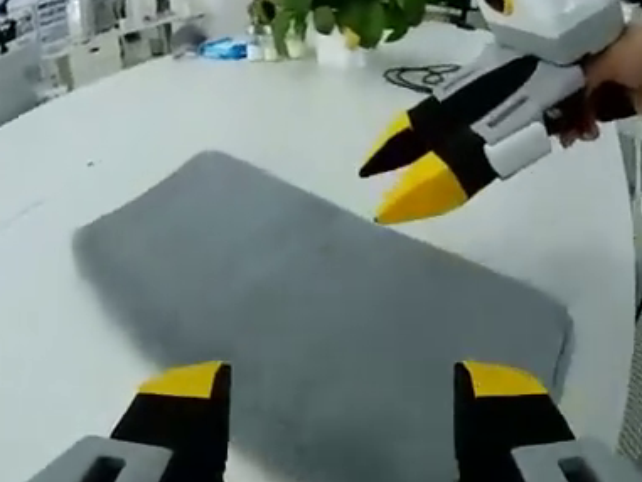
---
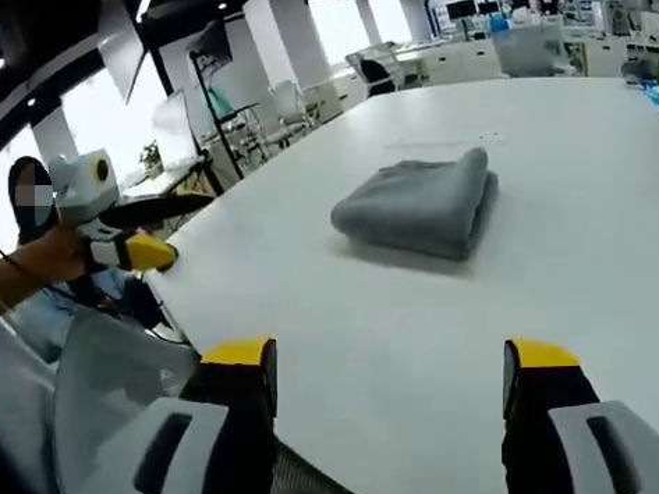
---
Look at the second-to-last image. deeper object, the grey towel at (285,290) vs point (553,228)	Point (553,228).
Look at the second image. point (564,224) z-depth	25.9 cm.
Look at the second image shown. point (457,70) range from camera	222.5 cm.
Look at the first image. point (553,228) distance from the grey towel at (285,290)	24.4 cm.
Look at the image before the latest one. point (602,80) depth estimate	13.3 cm.
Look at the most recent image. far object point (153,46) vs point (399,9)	Point (399,9).
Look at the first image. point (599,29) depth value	11.3 cm.
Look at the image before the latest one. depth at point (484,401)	8.3 cm.
